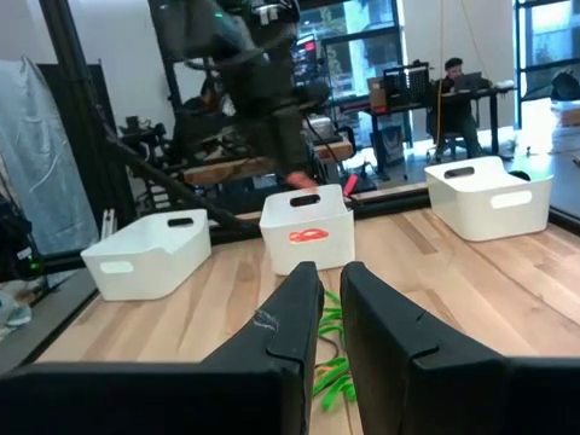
- I need to know which of point [369, 121] and point [123, 262] is farther from the camera.
- point [369, 121]
- How far does point [236, 54] lie from the point of view of this shot? Use meters.
- approximately 0.45m
- Work out how far point [143, 93] is from point [369, 121]. Use meters.
- approximately 2.06m
- How far is point [487, 245] from where the picture was taken? Use meters.
- approximately 0.56m
- Using depth, how far is point [123, 262] from point [487, 245]? Use meters.
- approximately 0.53m
- Range to point [422, 102]? Use meters.
- approximately 3.44m
